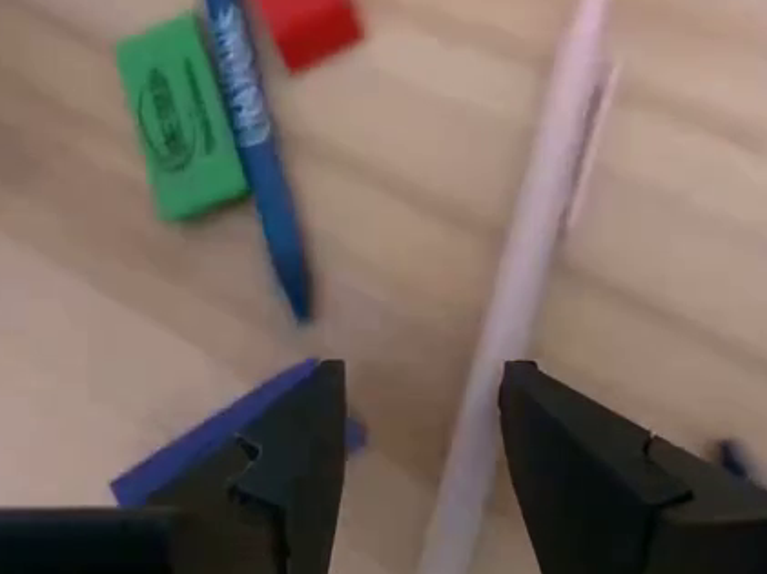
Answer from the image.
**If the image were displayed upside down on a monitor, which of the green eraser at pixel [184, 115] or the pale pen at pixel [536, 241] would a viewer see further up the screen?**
the pale pen

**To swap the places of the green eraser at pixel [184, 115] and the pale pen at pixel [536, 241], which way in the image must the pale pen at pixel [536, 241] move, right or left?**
left

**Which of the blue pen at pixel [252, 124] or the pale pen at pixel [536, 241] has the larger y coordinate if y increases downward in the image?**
the pale pen

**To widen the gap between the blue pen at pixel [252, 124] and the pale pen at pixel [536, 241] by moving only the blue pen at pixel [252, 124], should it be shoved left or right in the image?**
left

